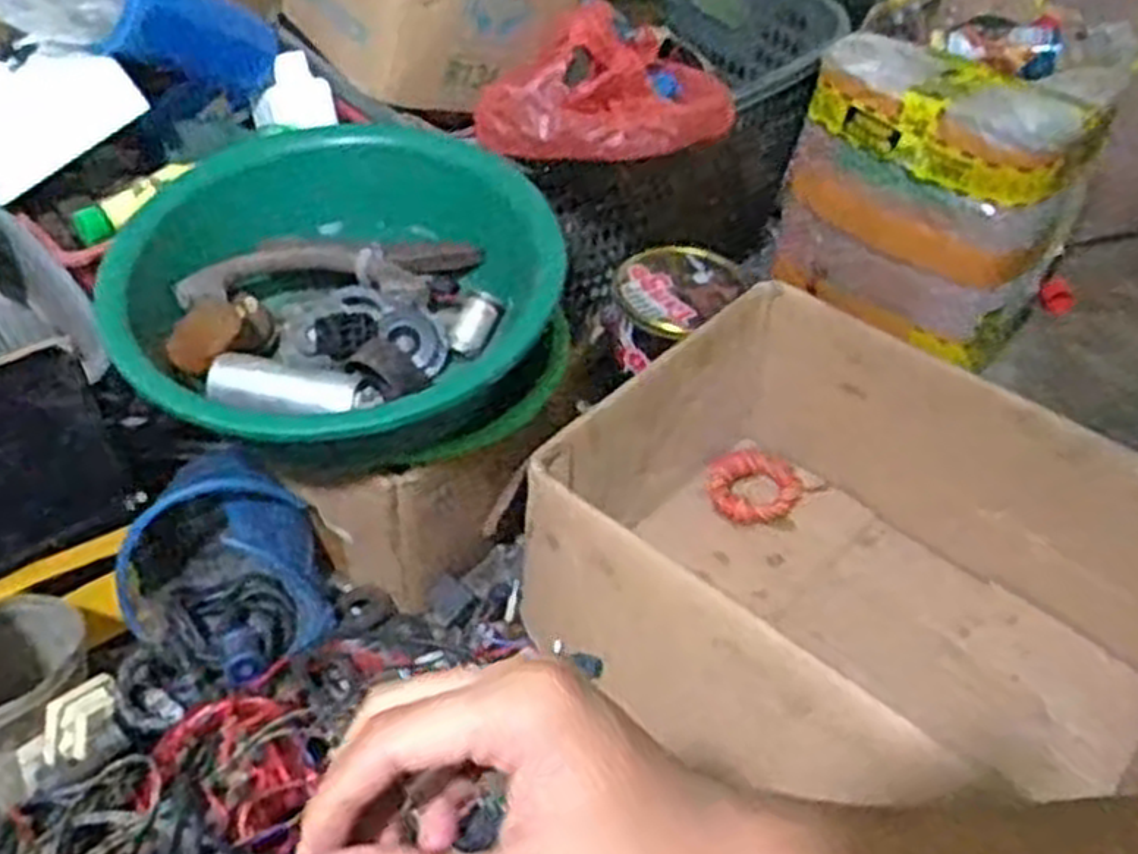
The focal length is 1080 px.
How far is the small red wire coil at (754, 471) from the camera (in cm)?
111.9
